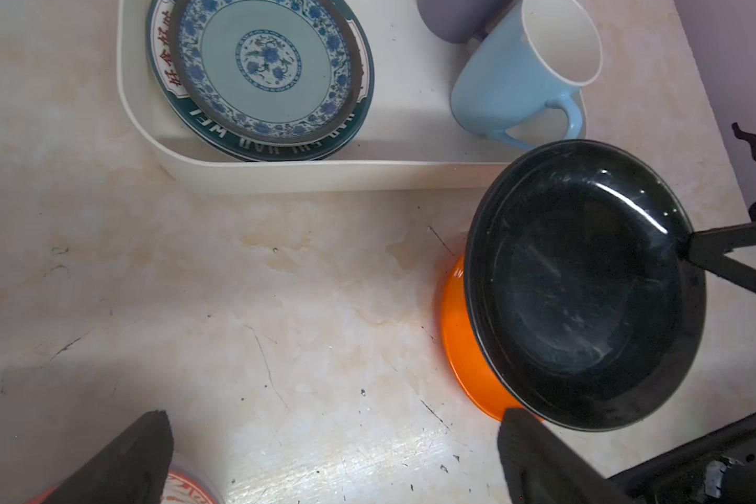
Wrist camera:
Input: Imagine wiping the image blank with a sideways stroke beginning at the right border. Does the teal patterned plate seen at <258, 45> vanish ahead of the centre point?
Output: no
Input: Would a gripper entering from the left border of the photo reach the teal patterned plate seen at <258, 45> sooner than one entering from the right border?
Output: yes
